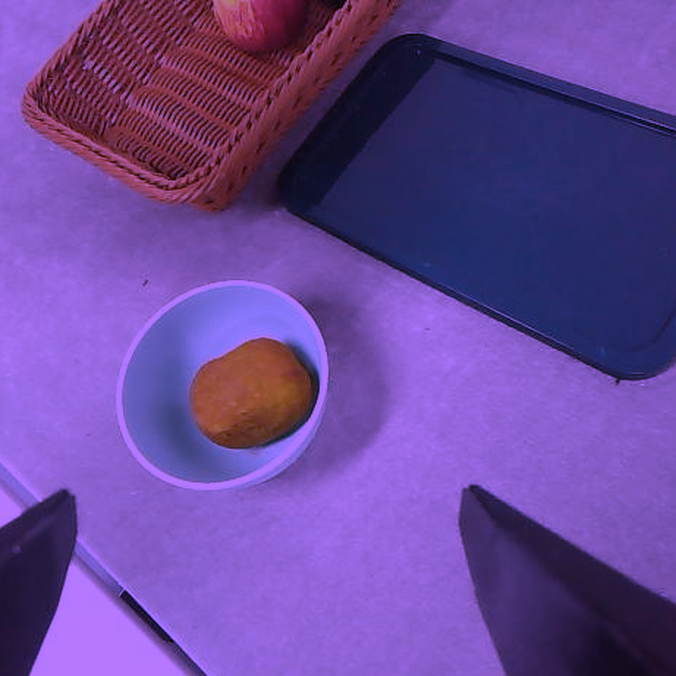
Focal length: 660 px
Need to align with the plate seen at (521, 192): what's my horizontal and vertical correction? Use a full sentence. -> You point straight at the plate seen at (521, 192) after moving 15.5 centimeters right and 1.5 centimeters up.
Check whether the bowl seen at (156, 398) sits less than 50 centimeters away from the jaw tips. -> yep
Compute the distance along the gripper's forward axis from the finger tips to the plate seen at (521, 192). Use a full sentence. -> The forward distance from the fingertips along the approach axis to the plate seen at (521, 192) is 30.9 centimeters.
